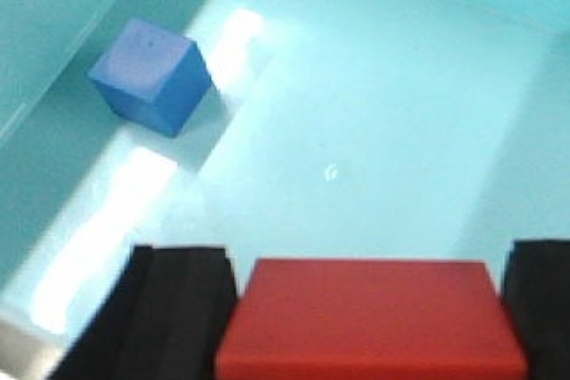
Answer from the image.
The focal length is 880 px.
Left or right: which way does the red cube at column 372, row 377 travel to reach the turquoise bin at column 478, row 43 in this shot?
right
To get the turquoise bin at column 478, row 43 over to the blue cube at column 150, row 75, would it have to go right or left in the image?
left
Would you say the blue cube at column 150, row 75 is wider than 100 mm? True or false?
false
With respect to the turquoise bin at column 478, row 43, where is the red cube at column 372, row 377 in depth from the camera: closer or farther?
closer
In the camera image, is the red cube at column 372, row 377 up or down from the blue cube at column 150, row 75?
down
